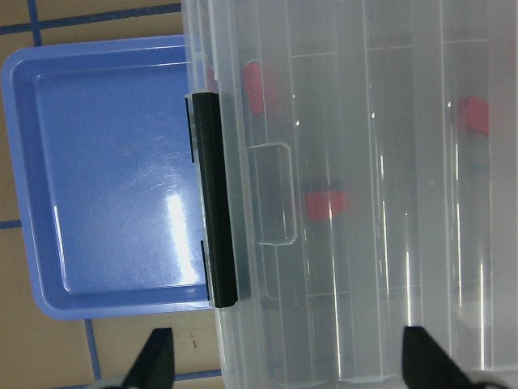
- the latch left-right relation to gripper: left
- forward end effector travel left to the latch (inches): 5.9
